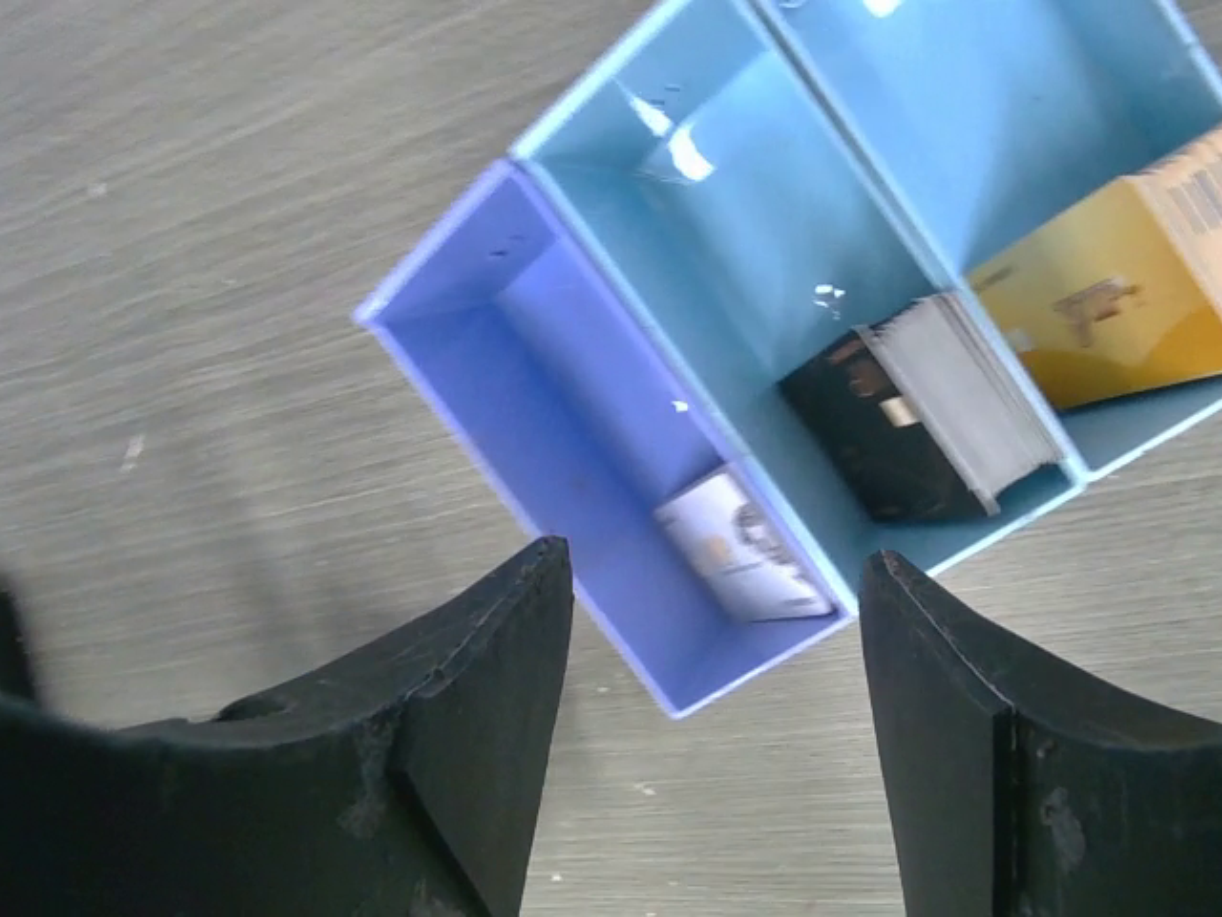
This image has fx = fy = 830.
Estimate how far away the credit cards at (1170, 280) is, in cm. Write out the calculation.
Physical size ≈ 5.5 cm
Endpoints: (1117, 177), (1218, 372)
Apparent size = √((1218 − 1117)² + (372 − 177)²) = 220 px
Depth = focal length × physical size / apparent size = 830 × 5.5 / 220 = 20.8 cm
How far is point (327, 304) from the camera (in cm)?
35.2
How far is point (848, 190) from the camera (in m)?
0.28
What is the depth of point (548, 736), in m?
0.13
